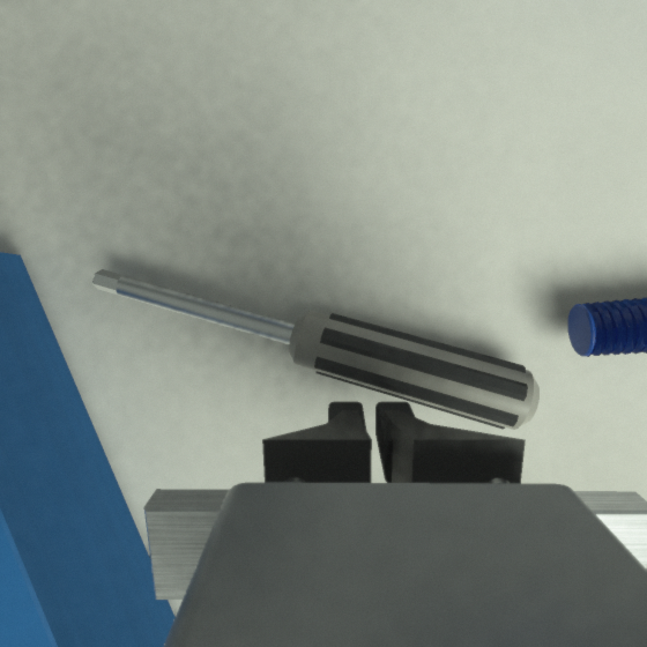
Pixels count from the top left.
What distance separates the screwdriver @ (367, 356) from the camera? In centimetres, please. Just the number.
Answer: 12
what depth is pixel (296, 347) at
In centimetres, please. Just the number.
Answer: 12
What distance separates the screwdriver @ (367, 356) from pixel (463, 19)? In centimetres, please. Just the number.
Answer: 11
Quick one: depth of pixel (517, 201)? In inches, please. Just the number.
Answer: 5
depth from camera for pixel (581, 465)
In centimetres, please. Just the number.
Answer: 13
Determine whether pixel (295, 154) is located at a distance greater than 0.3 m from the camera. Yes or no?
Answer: no
